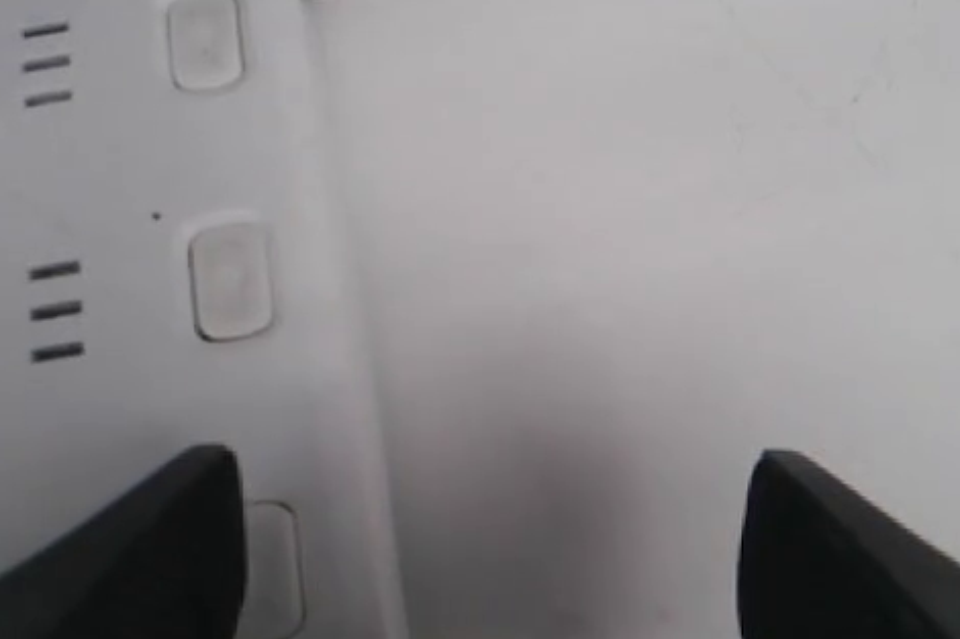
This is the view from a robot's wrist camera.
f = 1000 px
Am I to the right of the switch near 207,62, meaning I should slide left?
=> Yes
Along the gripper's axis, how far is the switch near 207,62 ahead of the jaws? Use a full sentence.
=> Only counting the approach direction, the switch near 207,62 is forward of the fingertip plane by 6.0 centimetres.
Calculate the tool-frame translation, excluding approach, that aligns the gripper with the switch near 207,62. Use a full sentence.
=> The sideways and vertical offset from the gripper's axis to the switch near 207,62 is 4.4 centimetres left and 5.1 centimetres up.
